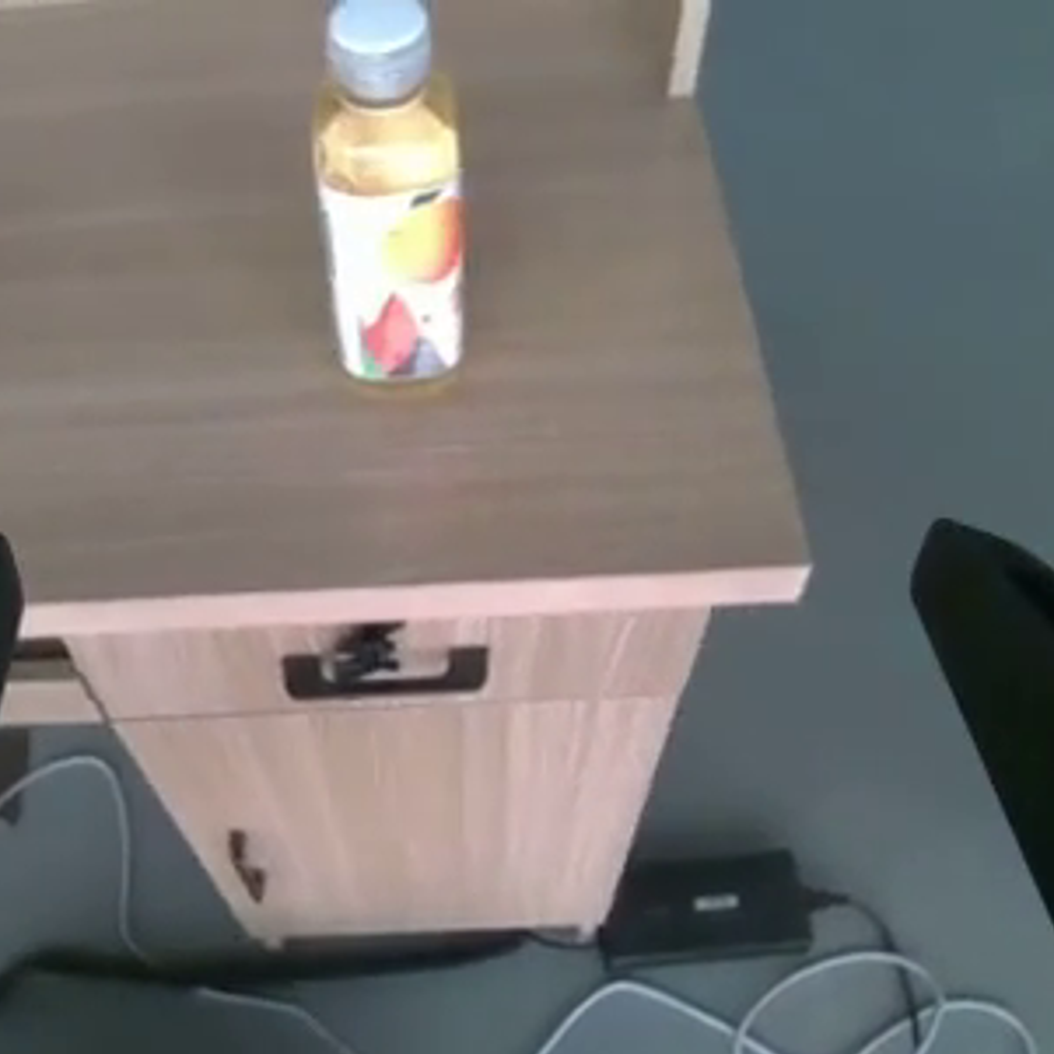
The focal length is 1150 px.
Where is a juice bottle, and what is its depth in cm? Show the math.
Location: (386, 204)
Edge pixels: (322, 194), (461, 186)
Size in pixels = sqrt((461 - 322)**2 + (194 - 186)**2) = 139 px
Real size ~ 5.9 cm
Depth = focal length * real size / size in pixels = 1150 * 5.9 / 139 = 48.8 cm
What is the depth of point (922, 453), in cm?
148.0
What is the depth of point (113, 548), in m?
0.54
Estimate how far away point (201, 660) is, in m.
0.60
